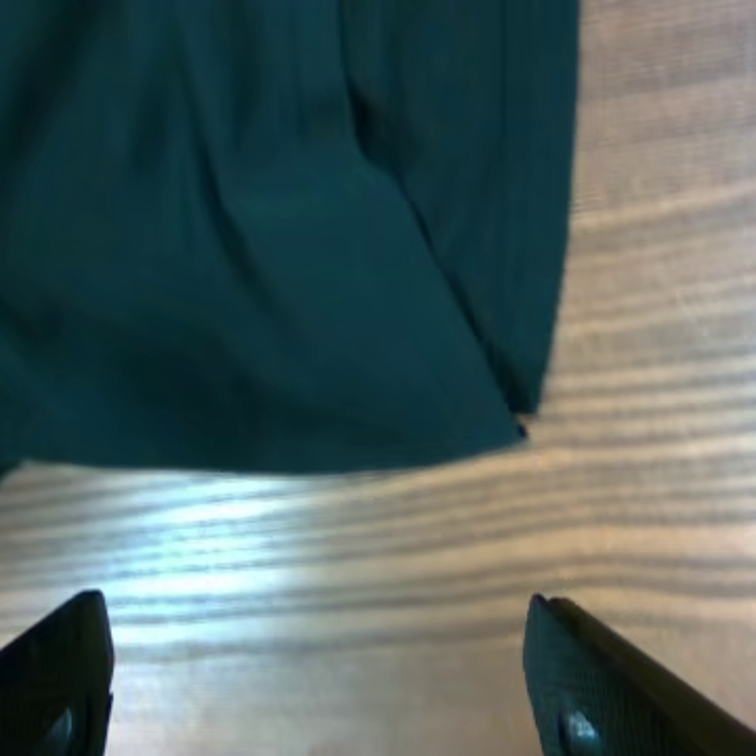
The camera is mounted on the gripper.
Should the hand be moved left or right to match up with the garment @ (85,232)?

The answer is left.

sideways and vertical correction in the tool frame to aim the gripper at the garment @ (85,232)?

Move the gripper 81mm left and 23mm up.

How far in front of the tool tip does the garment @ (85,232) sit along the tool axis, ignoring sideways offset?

The garment @ (85,232): 145mm.

